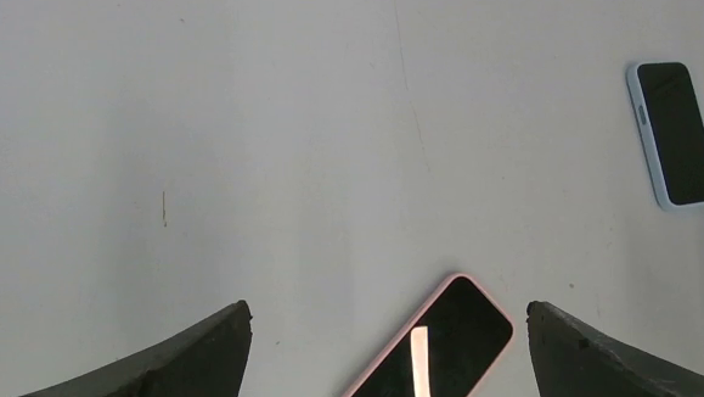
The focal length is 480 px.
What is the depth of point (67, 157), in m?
0.324
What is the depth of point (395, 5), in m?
0.418
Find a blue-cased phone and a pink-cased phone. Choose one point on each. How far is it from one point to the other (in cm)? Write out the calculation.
Blue-cased phone: pixel (675, 133), depth ≈ 47.6 cm
Pink-cased phone: pixel (426, 370), depth ≈ 37.4 cm
Gap across the image ≈ 33.7 cm
Depth gap = 47.6 - 37.4 = 10.2 cm
Distance = sqrt(gap across the image^2 + depth gap^2) = sqrt(33.7^2 + 10.2^2) = 35.2 cm
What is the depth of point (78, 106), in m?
0.331
